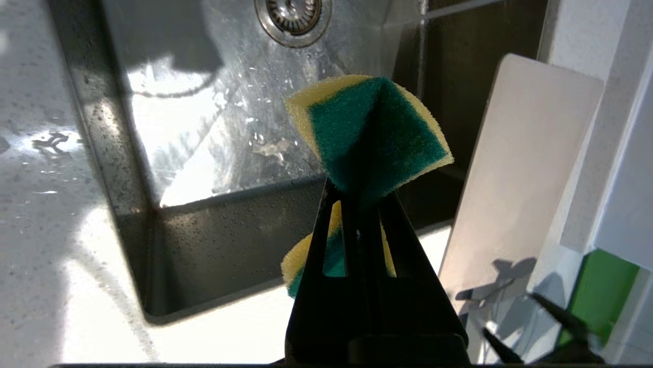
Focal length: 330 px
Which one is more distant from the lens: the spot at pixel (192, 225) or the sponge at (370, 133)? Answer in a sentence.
The spot at pixel (192, 225) is further.
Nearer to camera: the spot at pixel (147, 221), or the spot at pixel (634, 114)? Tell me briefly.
The spot at pixel (147, 221), by the look of it.
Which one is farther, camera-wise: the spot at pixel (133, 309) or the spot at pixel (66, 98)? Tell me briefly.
Looks like the spot at pixel (133, 309).
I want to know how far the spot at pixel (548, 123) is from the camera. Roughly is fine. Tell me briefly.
Approximately 45 cm.
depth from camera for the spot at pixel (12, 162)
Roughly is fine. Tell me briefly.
Depth: 21 cm.
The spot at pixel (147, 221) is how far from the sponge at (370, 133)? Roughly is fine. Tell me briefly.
Around 40 cm.
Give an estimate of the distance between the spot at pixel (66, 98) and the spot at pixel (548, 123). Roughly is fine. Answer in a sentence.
It comes to 53 cm.
